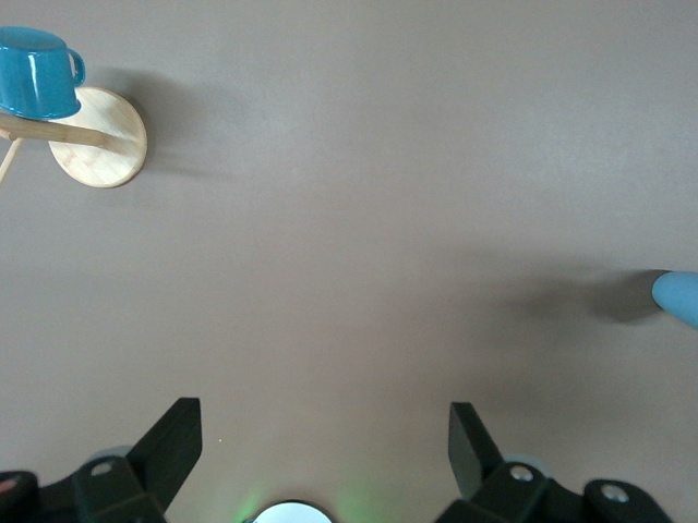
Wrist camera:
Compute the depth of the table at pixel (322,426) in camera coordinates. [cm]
65.7cm.

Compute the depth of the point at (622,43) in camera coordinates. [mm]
That's 538mm.

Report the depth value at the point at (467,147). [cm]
Roughly 56.8cm.

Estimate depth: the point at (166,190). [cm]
Roughly 58.7cm.

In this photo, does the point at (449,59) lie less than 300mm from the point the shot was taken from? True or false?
False.

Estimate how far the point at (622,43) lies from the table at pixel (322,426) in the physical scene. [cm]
I get 67.6cm.

